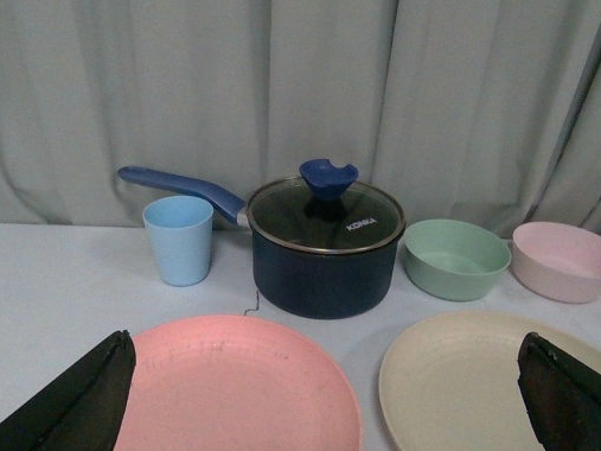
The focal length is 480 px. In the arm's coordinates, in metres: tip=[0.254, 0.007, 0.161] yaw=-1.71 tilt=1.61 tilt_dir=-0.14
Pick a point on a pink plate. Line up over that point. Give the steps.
Pink plate: pixel (231, 413)
Where the gripper would land: below the picture
Error right in the picture ≈ -0.034 m
Error up in the picture ≈ 0.198 m
Picture right, in the arm's axes = (cos(yaw), sin(yaw)) = (cos(-1.71), sin(-1.71)) = (-0.139, -0.990)
Picture up, in the arm's axes = (-sin(yaw), cos(yaw)) = (0.990, -0.139)
Move = error right × picture right + error up × picture up = -0.034 × (-0.139, -0.990) + 0.198 × (0.990, -0.139) = (0.201, 0.006) m
Goal = tip + move = (0.254, 0.007) + (0.201, 0.006) = (0.455, 0.013) m
Distance to move = √(0.201² + 0.006²) = 0.201 m
Already lined up (within 0.02 m)? 0.201 ≥ 0.02, so no
